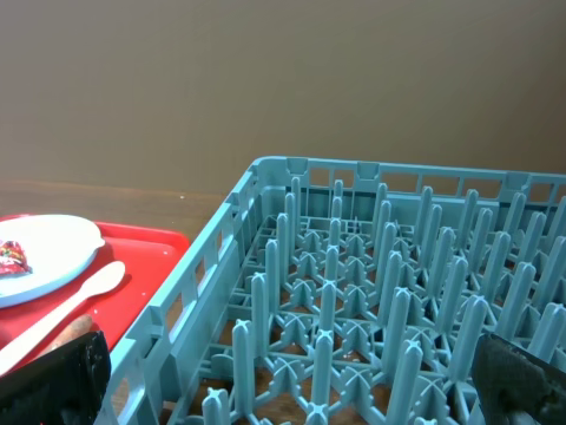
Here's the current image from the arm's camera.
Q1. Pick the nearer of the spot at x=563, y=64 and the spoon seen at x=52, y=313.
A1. The spoon seen at x=52, y=313, it seems.

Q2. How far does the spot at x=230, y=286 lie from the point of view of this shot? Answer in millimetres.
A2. Roughly 382 millimetres.

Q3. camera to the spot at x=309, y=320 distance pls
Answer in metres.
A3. The spot at x=309, y=320 sits about 0.342 metres away.

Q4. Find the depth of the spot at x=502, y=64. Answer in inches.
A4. The spot at x=502, y=64 sits about 20.3 inches away.

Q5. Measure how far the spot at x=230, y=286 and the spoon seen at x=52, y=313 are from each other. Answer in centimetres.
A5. It's about 17.1 centimetres.

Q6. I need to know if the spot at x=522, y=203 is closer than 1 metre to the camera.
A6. Yes.

